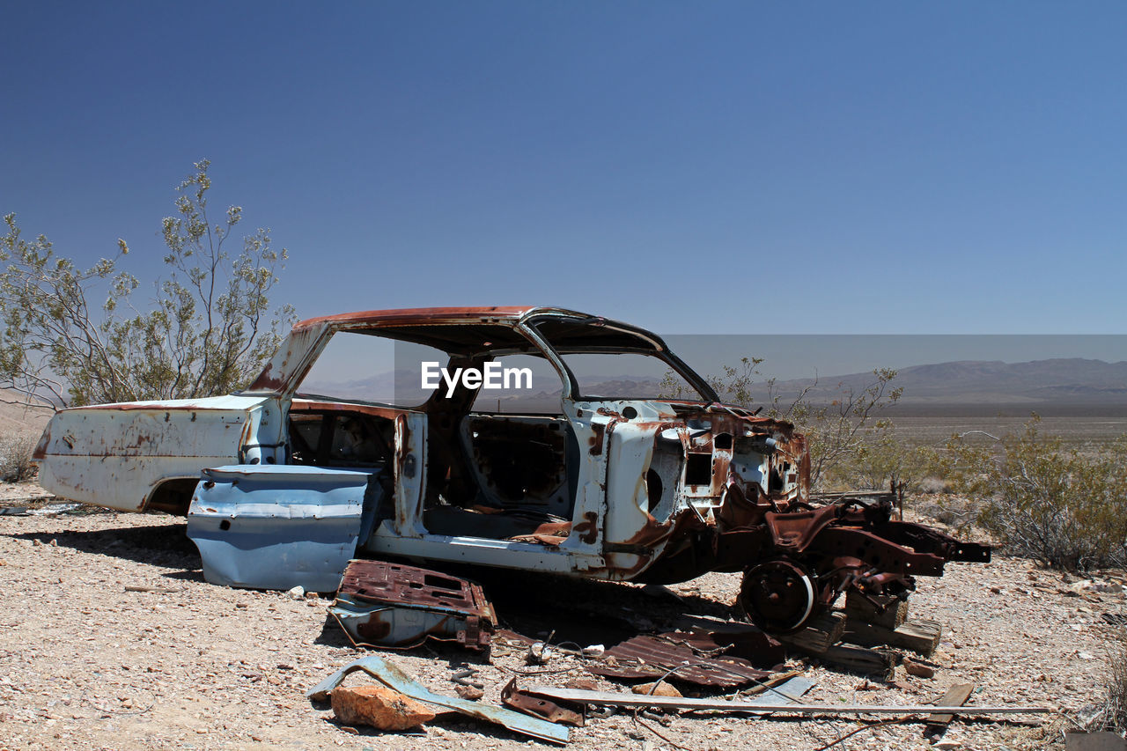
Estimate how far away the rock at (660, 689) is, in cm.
370.5
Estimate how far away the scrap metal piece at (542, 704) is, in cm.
333.8
